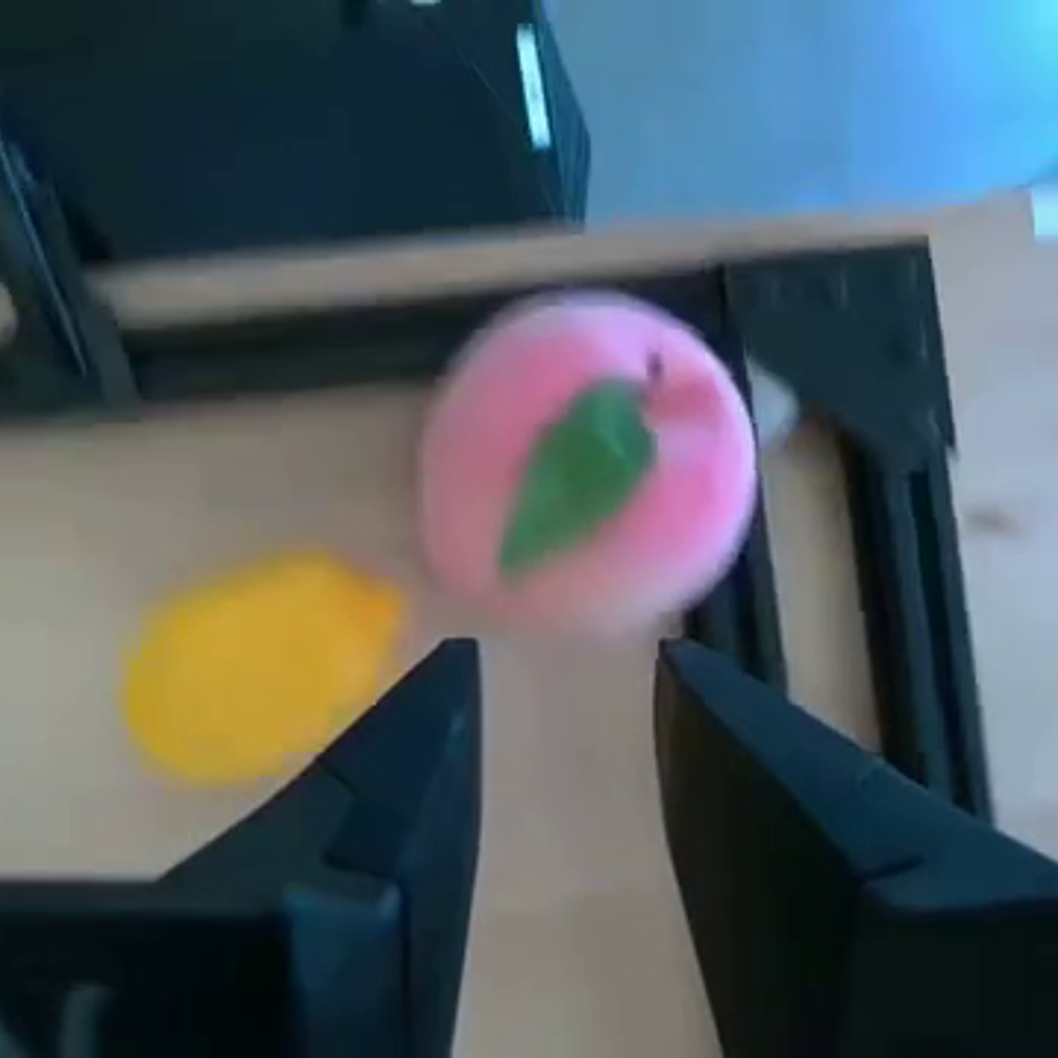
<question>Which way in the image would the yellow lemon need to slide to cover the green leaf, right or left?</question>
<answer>right</answer>
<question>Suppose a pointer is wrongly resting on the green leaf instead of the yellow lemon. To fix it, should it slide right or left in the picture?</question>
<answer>left</answer>
